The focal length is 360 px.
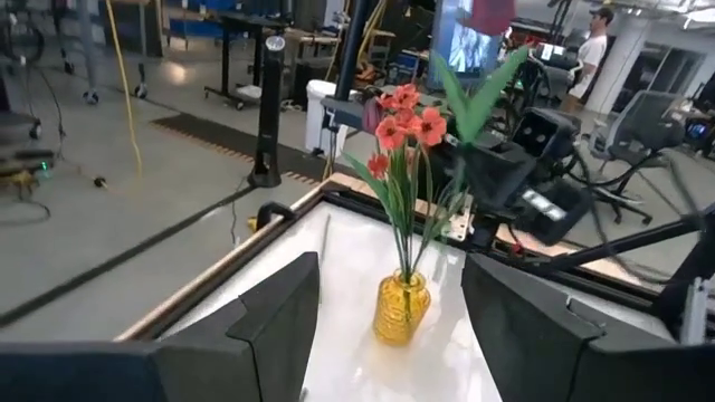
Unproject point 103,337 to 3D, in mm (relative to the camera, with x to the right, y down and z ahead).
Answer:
(-998, 516, 1389)

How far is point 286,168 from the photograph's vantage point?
3105 millimetres

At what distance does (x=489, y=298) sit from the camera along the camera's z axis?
89mm

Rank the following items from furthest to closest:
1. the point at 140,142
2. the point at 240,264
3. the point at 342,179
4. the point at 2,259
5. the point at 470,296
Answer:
the point at 140,142 > the point at 2,259 > the point at 342,179 > the point at 240,264 > the point at 470,296

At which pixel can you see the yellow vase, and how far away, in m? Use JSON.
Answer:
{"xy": [403, 307], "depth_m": 0.483}

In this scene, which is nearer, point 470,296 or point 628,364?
point 628,364

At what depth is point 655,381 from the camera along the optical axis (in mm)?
45

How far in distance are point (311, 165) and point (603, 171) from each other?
10.467 feet

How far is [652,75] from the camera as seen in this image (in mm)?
4418

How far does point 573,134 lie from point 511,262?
0.434 m

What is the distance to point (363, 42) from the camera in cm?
111.6

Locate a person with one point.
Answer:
(587, 50)

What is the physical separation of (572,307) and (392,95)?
0.405 meters

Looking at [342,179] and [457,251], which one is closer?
[457,251]

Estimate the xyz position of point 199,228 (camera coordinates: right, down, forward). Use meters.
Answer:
(-0.949, 0.139, 2.124)

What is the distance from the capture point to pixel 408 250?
485 millimetres

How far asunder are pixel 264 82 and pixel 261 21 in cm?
206.3

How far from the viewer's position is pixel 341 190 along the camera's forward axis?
0.879m

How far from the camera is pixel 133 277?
1.694m
